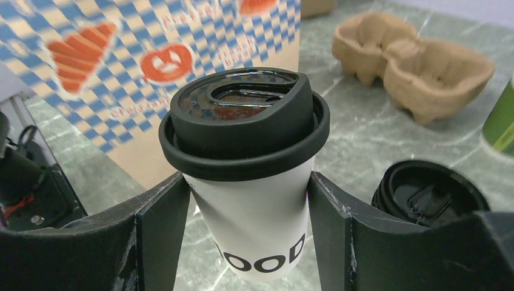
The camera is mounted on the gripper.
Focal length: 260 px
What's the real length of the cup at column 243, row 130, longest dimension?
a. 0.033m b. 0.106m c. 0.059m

b.

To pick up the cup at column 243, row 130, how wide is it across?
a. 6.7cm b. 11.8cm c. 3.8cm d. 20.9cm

a.

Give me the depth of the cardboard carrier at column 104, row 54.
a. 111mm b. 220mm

b.

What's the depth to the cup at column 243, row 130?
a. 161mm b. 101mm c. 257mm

b.

